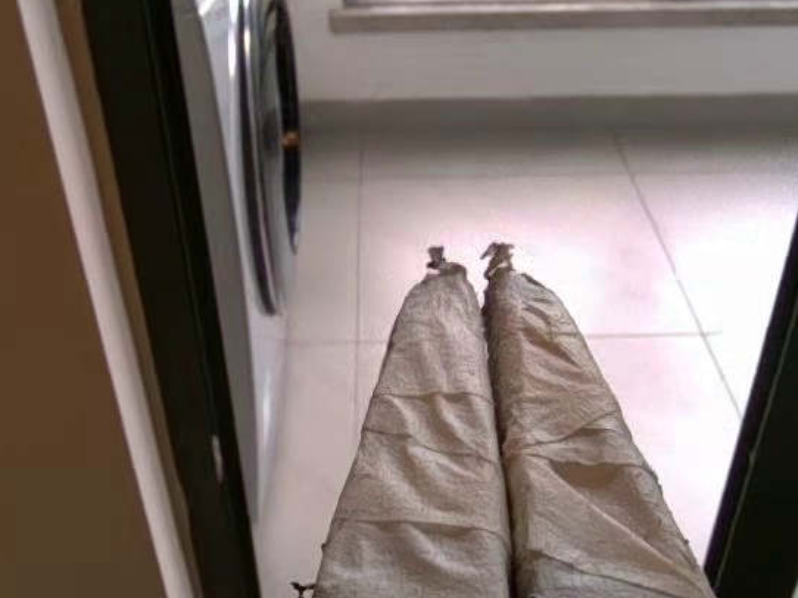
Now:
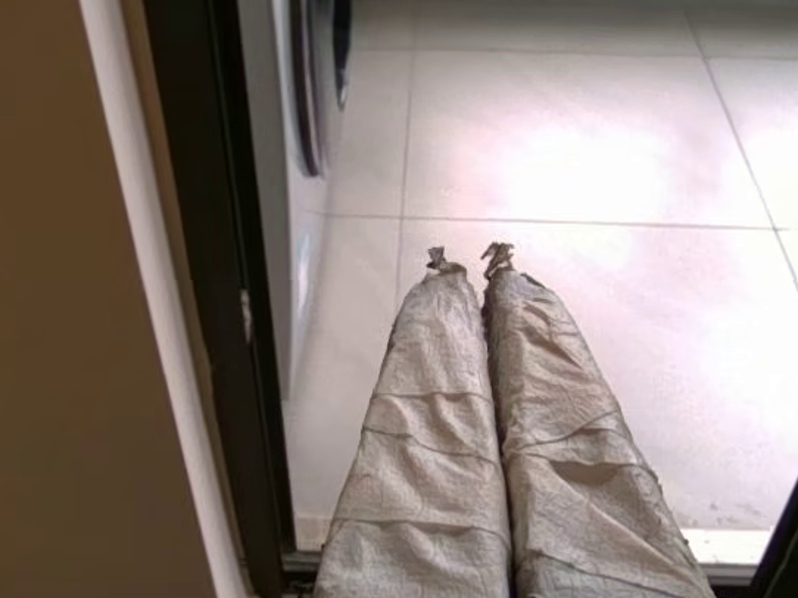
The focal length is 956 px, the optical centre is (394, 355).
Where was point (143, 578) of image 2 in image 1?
out of view
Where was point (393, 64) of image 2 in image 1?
[342, 194]
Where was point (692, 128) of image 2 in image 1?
[623, 242]
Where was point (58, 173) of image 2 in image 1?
[53, 352]
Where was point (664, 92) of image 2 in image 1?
[595, 209]
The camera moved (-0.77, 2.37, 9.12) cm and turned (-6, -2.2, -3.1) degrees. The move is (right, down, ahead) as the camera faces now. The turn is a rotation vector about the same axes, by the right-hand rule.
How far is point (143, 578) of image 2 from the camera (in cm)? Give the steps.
Same point in image 1: out of view, so can't triangulate
Depth by eye ≈ 82.8 cm
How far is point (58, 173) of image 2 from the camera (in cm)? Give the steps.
Same point in image 1: (53, 352)
Lens distortion: small
Without the rotation = (53, 352) rotated by (6, 2.2, 3.1) degrees = (95, 235)
Shift in y = 235 - 173 = 62 px
Pixels from centre = 235 - 355 = -120 px
Depth = (focal length × move down - pixels from centre × move ahead) / shift = (956 × 2.37 - (-120) × 9.12) / 62 = (2265.72 - (-1094.4)) / 62 = 3360.12 / 62 = 54.2 cm
